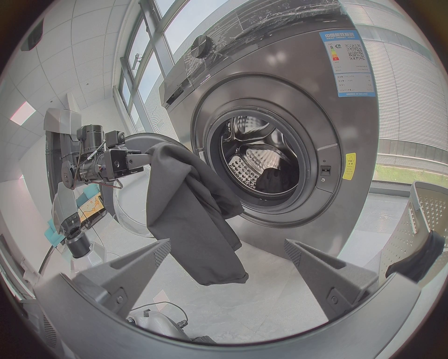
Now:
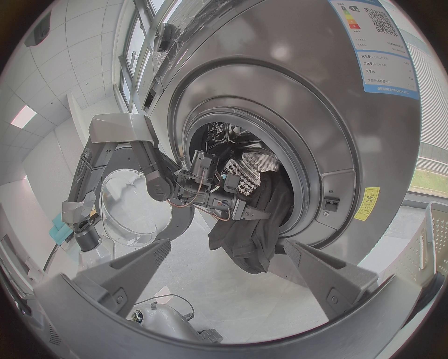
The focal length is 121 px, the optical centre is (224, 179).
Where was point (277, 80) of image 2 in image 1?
[287, 90]
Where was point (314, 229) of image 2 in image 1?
[316, 196]
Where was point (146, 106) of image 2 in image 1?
[168, 102]
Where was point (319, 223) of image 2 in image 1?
[318, 189]
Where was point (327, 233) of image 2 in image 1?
[326, 198]
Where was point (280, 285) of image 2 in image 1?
[287, 268]
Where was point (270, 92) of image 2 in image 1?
[282, 96]
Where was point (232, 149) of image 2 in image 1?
[238, 146]
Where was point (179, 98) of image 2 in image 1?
[208, 97]
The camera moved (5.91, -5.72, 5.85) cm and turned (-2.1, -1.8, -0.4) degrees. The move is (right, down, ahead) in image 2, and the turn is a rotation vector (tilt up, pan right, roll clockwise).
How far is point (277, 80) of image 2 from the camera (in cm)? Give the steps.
Match in image 1: (287, 90)
Lens distortion: too large to triangulate
Estimated depth: about 9.8 cm
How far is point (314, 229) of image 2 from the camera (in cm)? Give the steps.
Match in image 1: (316, 196)
Lens distortion: too large to triangulate
Estimated depth: about 17.3 cm
